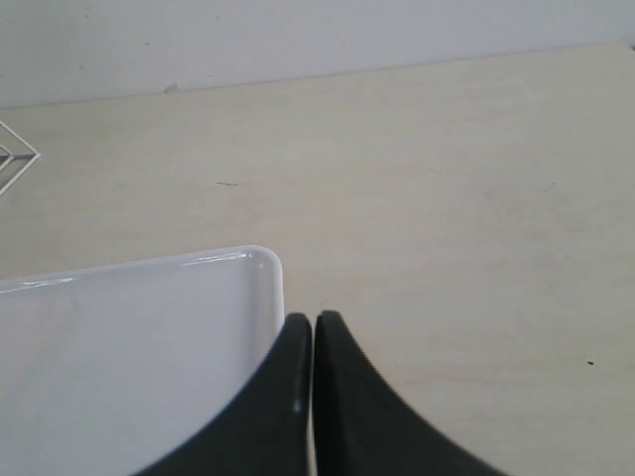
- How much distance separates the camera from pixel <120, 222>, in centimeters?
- 44.1 centimeters
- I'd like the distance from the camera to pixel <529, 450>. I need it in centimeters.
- 24.3 centimeters
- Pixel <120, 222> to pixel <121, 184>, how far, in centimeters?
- 6.3 centimeters
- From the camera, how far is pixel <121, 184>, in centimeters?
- 48.9 centimeters
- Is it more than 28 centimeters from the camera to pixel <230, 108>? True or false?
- True
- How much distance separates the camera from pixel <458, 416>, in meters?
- 0.262 meters
